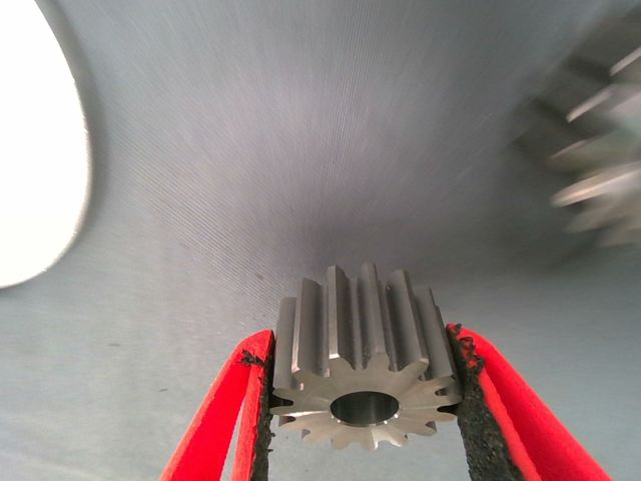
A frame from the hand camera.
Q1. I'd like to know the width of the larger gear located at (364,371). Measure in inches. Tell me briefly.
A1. A gripper closing on the larger gear located at (364,371) needs an opening of about 1.4in.

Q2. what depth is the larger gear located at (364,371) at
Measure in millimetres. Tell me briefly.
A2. The estimated depth of the larger gear located at (364,371) from the camera is 75mm.

